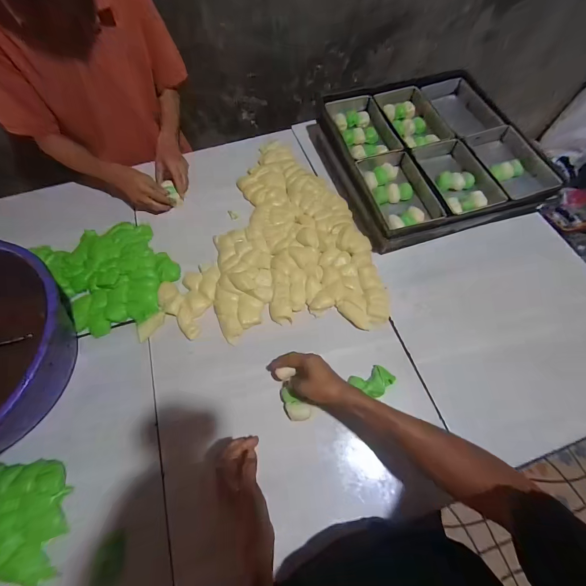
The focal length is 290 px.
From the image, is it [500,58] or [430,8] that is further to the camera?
[500,58]

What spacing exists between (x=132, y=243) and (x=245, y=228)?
0.278 meters

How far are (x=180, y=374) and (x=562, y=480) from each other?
1.642 metres

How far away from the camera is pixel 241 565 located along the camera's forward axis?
1.119 feet

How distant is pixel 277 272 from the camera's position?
648 mm

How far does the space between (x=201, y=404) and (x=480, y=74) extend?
6.167 ft

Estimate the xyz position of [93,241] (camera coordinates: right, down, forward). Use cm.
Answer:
(-48.8, -12.6, 69.8)

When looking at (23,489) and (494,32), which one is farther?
(494,32)

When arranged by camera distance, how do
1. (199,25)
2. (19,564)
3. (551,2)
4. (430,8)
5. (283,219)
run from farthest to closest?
(551,2), (430,8), (199,25), (283,219), (19,564)

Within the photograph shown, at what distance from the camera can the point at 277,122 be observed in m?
1.206

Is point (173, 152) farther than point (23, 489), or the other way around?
point (173, 152)

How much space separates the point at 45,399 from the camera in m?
0.537

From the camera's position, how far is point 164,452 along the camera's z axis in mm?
508

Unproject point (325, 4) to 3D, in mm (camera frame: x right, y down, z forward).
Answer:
(110, -979, 972)

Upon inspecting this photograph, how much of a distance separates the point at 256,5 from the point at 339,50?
353mm

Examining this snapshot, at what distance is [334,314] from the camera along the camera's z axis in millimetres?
614

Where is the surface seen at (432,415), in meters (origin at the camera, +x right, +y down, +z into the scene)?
(0.256, 0.224, 0.526)

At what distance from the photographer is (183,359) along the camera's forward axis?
573 millimetres

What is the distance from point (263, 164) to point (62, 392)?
0.699m

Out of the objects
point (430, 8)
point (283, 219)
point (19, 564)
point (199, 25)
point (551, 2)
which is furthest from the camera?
point (551, 2)

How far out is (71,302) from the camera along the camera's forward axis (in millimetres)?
629

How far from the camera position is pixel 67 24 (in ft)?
1.993

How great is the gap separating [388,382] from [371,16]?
1.255 metres
